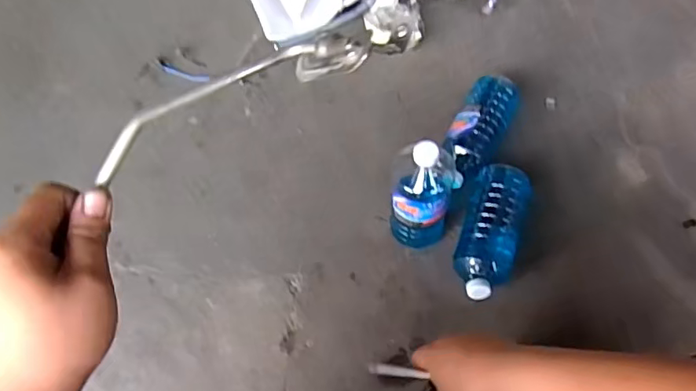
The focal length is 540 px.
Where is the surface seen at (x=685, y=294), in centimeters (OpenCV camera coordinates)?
(55.7, 16.3, 89.7)

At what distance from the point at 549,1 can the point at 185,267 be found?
1029mm

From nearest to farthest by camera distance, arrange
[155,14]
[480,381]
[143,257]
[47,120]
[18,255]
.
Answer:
[18,255], [480,381], [143,257], [47,120], [155,14]

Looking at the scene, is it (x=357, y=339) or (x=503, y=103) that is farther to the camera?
(x=503, y=103)

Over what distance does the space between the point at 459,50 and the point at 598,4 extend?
16.60 inches

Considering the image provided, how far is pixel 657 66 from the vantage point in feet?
3.87

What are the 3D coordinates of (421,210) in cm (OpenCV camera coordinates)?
(11.6, 2.4, 85.5)

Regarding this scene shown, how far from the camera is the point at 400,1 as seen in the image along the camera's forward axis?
1223 mm

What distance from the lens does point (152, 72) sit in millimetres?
1205

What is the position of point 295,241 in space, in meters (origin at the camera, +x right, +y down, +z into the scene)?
(-0.096, 0.084, 0.994)

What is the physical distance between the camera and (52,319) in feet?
0.97

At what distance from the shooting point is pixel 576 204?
1001mm

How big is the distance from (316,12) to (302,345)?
29.75 inches

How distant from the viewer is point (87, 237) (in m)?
0.34

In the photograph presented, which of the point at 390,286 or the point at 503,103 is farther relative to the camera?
the point at 503,103

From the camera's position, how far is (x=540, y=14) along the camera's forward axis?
4.080 feet

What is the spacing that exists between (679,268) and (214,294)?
798mm

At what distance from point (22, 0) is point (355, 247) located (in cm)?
115.2

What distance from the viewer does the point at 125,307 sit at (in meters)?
0.93

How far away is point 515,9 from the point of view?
4.082ft

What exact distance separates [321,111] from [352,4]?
0.27 m

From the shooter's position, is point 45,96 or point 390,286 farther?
point 45,96

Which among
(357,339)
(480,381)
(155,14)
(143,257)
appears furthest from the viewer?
(155,14)
